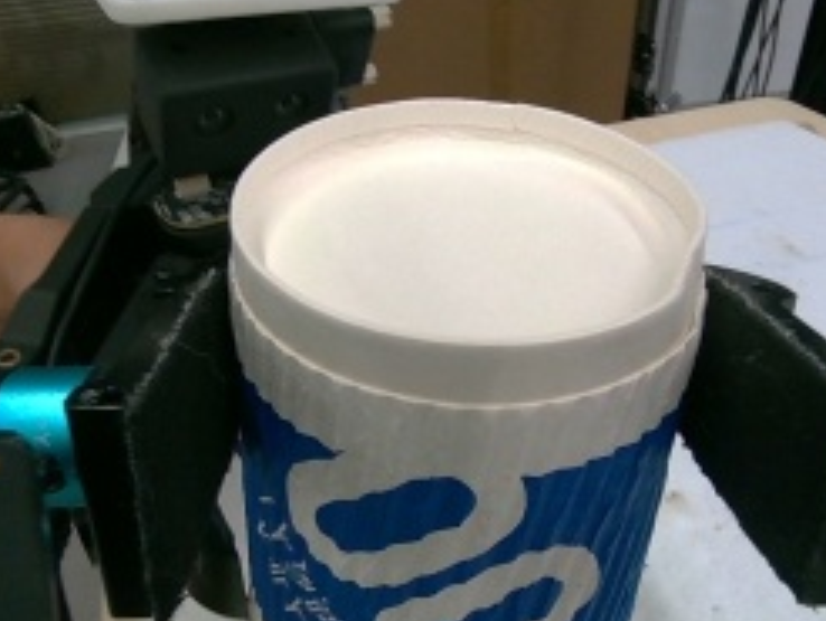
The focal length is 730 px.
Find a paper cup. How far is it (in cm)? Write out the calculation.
Pixel: (465, 233)
Edges: (243, 431), (673, 431)
Apparent span = 673 − 243 = 430 px
Physical span ≈ 5.3 cm
Distance = focal length × physical span ÷ apparent span = 730 × 5.3 ÷ 430 = 9.0 cm
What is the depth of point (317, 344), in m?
0.074
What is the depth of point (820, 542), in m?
0.078
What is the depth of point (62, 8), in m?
2.005
